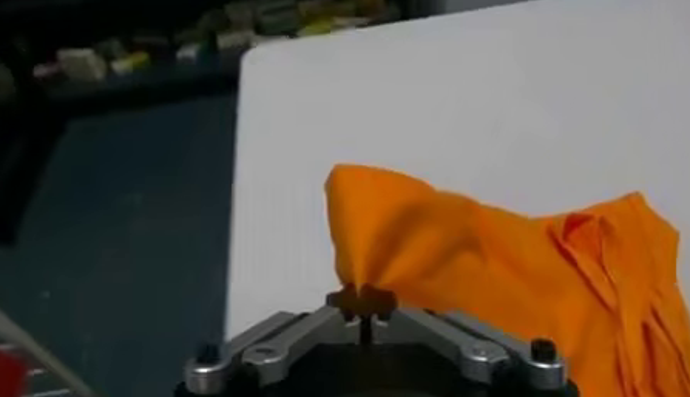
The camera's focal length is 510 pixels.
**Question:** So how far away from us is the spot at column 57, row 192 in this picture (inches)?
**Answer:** Around 65.5 inches

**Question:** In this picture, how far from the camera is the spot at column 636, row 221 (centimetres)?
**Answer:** Around 35.8 centimetres

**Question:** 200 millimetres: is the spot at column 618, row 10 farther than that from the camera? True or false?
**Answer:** True

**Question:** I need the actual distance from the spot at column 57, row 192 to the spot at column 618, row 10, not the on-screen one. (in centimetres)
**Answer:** Around 168.9 centimetres

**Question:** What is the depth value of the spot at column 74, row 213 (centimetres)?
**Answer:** Around 158.8 centimetres

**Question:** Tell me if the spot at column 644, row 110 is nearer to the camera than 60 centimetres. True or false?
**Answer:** True

